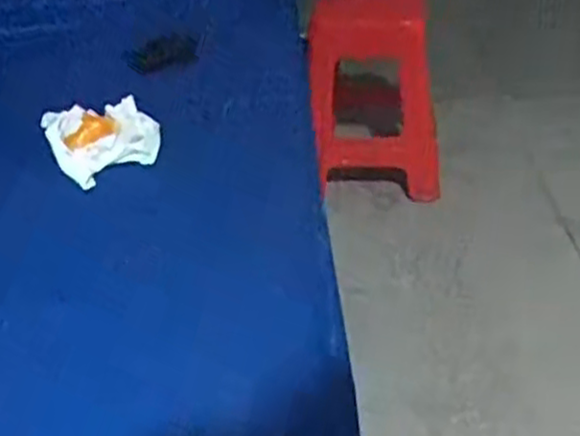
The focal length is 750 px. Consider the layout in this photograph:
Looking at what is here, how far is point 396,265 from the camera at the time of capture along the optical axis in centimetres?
195.9

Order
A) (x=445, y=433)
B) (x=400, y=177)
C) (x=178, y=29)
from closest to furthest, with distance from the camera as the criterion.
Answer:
(x=178, y=29)
(x=445, y=433)
(x=400, y=177)

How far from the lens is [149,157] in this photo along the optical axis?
2.891ft

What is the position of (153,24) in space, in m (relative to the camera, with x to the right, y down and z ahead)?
(-0.138, -0.196, 0.759)

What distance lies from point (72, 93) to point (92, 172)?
11.1 cm

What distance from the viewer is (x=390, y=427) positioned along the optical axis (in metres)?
1.40

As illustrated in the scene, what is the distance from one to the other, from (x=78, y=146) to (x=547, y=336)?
105.0 cm

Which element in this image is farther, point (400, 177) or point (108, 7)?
point (400, 177)

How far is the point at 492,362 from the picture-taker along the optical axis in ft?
4.89

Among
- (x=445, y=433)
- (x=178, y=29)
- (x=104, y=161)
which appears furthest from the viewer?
(x=445, y=433)

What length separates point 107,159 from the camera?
869mm

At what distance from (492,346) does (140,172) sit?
0.91 metres

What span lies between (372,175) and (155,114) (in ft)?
3.41

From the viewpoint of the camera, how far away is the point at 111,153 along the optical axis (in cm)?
87.3

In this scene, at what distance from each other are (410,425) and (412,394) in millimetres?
60

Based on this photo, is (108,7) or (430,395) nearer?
(108,7)

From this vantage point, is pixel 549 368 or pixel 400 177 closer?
pixel 549 368

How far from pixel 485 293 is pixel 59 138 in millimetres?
1418

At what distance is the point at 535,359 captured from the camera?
59.10 inches

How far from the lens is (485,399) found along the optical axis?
143.6 cm

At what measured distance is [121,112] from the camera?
935mm

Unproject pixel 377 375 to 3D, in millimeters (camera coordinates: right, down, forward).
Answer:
(165, 297, 1431)

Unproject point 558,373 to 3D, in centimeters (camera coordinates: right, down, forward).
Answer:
(52.8, 30.5, 147.8)
